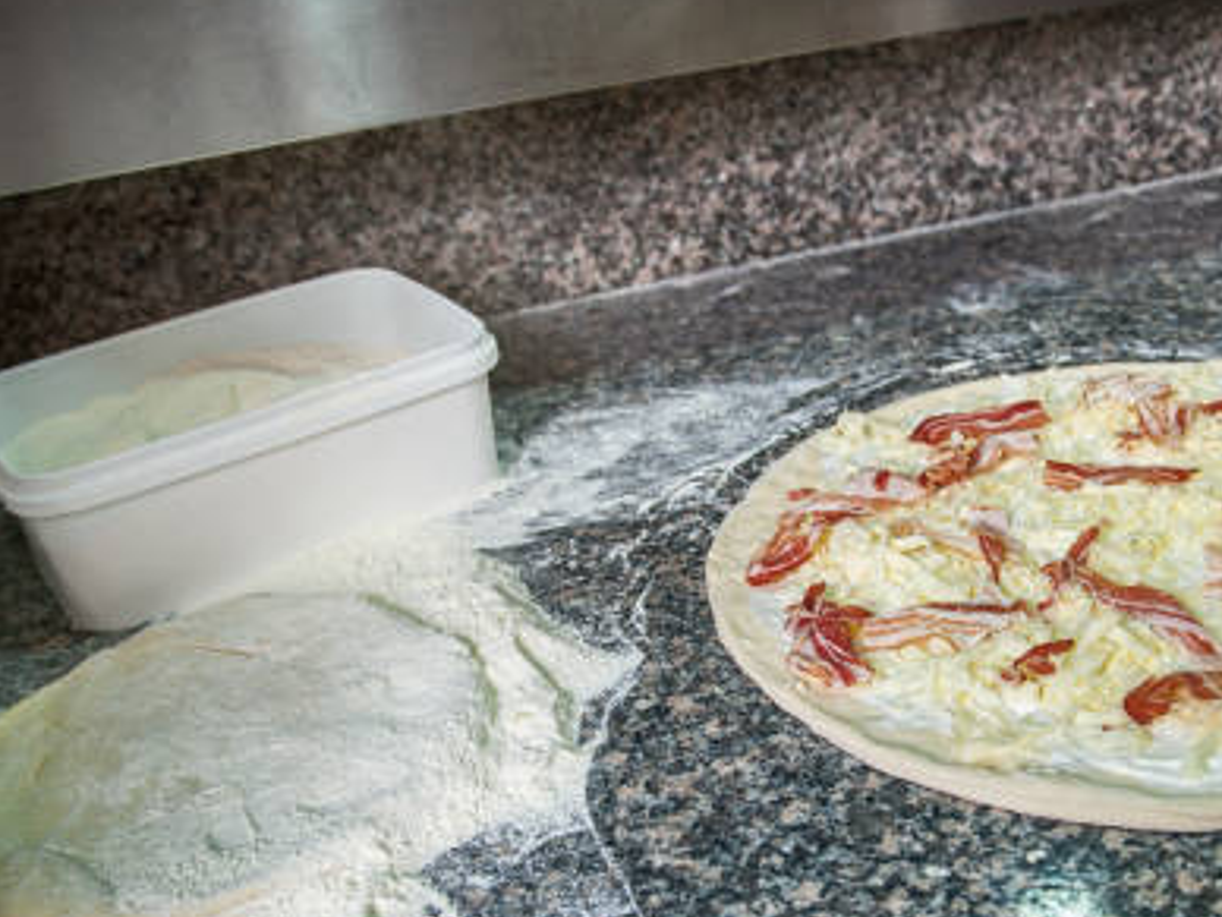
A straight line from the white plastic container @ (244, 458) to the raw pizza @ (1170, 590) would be 16.6 inches long.
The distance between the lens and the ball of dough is 28.6 inches.
